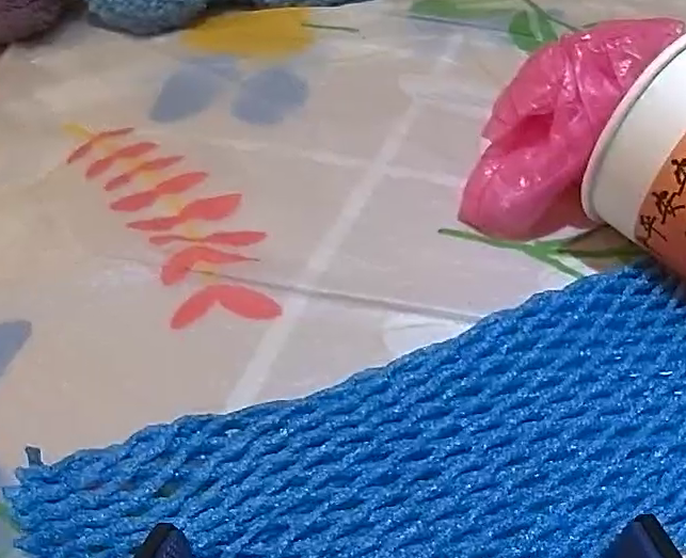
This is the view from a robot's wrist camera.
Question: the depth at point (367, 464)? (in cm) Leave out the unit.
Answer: 12.6

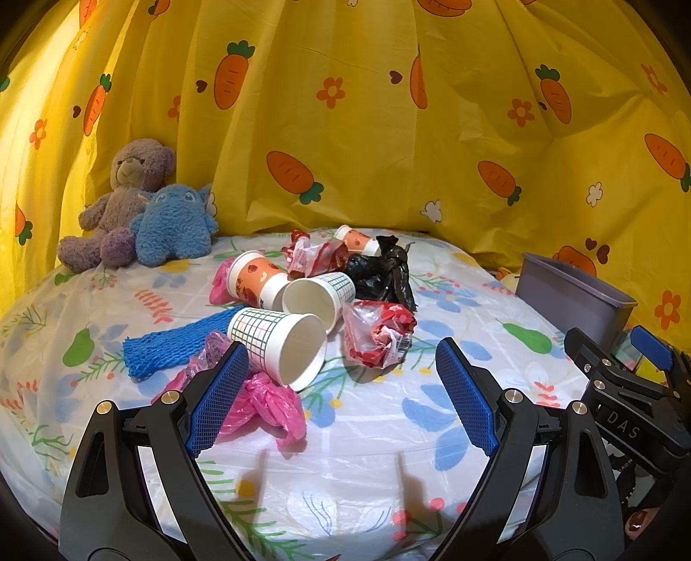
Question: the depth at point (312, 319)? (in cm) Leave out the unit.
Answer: 22.1

